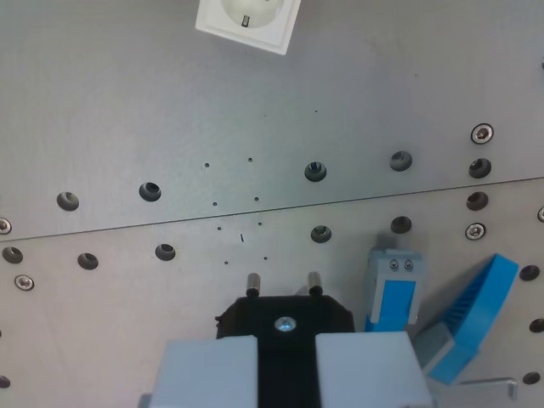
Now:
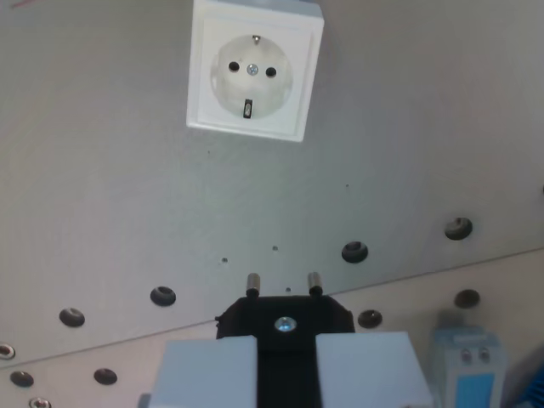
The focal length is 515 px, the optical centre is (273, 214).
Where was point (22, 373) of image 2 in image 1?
[13, 250]
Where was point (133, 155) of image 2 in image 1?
[144, 58]
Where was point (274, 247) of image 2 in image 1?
[249, 159]
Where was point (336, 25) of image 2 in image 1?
out of view
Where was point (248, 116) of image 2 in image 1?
[245, 25]
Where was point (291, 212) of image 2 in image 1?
[267, 128]
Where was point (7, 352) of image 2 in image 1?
[4, 227]
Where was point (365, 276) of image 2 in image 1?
[321, 194]
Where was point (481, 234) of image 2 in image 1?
[418, 168]
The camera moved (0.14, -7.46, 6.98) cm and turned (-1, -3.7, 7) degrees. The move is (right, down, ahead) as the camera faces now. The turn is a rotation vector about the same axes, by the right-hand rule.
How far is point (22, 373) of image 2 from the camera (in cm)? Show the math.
In image 1: (13, 250)
Lens distortion: small
With the camera's turn undone = (13, 250) rotated by (1, 3.7, -7) degrees = (59, 269)
Disparity in y = 269 − 373 = -104 px
Pixels from centre = 269 − 214 = 55 px
Depth = (focal length × move down − pixels from centre × move ahead) ÷ disparity = (515 × (-7.46) − 55 × 6.98) ÷ (-104) = (-3841.9 − 383.9) ÷ (-104) = -4225.8 ÷ (-104) = 40.6 cm
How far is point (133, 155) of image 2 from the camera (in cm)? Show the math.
In image 1: (144, 58)
Lens distortion: small
With the camera's turn undone = (144, 58) rotated by (1, 3.7, -7) degrees = (160, 65)
Disparity in y = 65 − 155 = -90 px
Pixels from centre = 65 − 214 = -149 px
Depth = (focal length × move down − pixels from centre × move ahead) ÷ disparity = (515 × (-7.46) − (-149) × 6.98) ÷ (-90) = (-3841.9 − (-1040.02)) ÷ (-90) = -2801.88 ÷ (-90) = 31.1 cm
